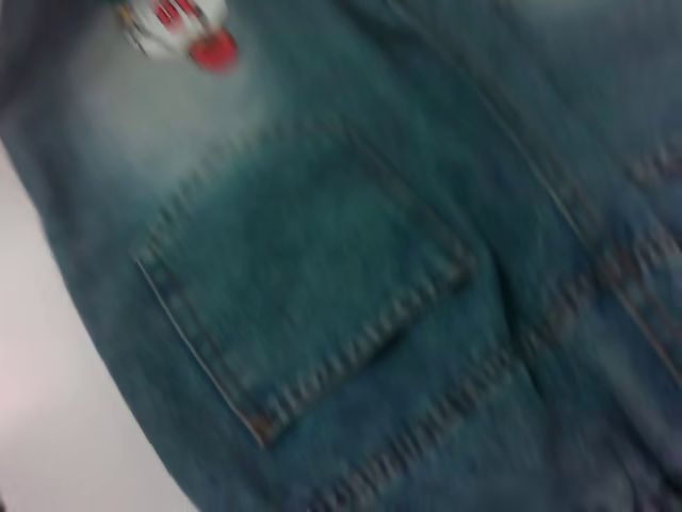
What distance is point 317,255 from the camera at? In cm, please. 27.9 centimeters
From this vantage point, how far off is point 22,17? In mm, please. 375 millimeters
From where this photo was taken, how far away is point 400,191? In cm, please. 28.2 centimeters
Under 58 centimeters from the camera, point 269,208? yes
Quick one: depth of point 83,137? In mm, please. 333 millimeters
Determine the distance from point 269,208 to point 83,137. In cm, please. 11.4 centimeters
